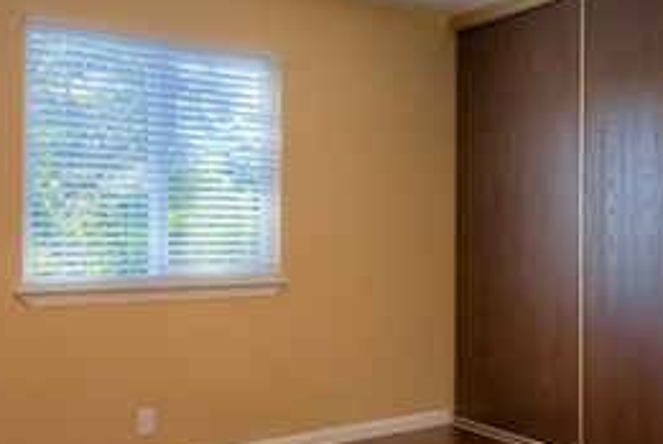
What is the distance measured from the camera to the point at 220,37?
12.9ft

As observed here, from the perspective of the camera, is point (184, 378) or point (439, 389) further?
point (439, 389)

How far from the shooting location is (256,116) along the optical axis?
4064 mm

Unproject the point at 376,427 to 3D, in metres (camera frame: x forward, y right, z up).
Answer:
(4.37, 0.27, -1.20)

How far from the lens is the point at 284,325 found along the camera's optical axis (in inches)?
162

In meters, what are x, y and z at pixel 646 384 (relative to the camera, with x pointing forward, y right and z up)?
(3.39, 1.48, -0.76)

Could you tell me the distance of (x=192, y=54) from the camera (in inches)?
153

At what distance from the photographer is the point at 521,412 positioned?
4154 millimetres

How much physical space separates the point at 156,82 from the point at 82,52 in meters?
0.35

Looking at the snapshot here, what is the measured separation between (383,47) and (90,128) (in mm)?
1750

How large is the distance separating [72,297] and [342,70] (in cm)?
188

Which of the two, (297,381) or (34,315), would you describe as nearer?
(34,315)

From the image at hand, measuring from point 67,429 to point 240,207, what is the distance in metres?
1.33

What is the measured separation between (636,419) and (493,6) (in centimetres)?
243

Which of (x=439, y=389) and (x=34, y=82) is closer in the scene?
(x=34, y=82)

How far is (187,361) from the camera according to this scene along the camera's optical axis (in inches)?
150

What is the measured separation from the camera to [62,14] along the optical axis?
3.54m

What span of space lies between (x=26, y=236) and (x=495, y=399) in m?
2.64

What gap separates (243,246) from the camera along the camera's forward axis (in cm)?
402

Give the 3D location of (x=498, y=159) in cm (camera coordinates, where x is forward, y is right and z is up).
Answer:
(436, 99, 36)

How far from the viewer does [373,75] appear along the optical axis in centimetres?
442
